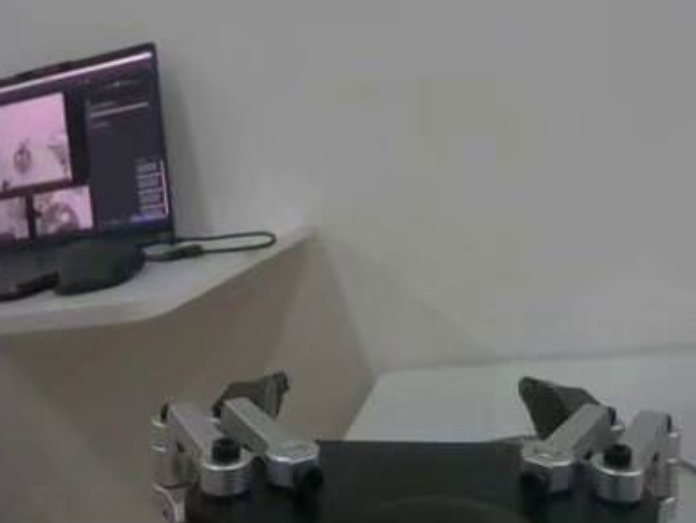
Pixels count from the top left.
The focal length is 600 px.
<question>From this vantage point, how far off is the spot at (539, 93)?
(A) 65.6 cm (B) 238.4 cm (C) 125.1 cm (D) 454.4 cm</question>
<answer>A</answer>
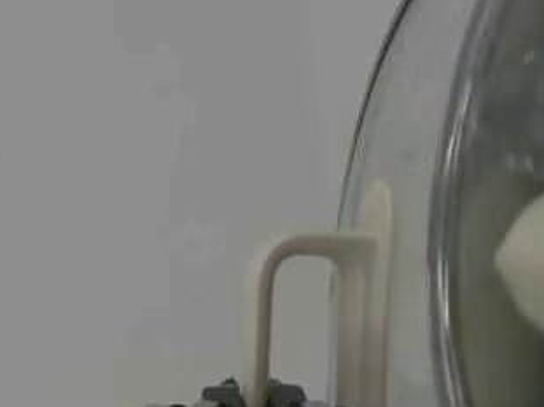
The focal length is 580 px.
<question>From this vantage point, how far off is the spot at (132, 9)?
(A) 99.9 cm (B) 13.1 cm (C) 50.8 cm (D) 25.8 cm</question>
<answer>C</answer>
